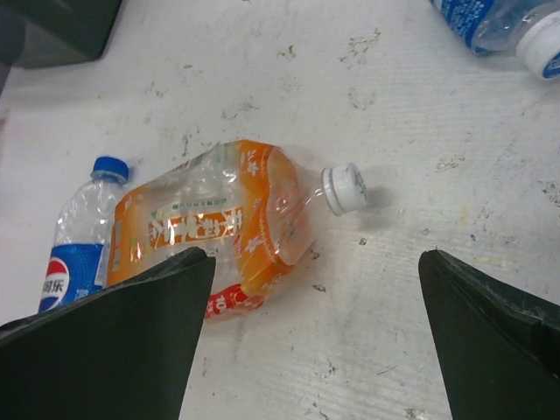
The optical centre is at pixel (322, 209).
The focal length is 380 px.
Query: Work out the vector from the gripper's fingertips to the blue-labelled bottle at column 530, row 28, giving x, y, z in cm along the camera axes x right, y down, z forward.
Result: 11.6, -11.7, 5.5
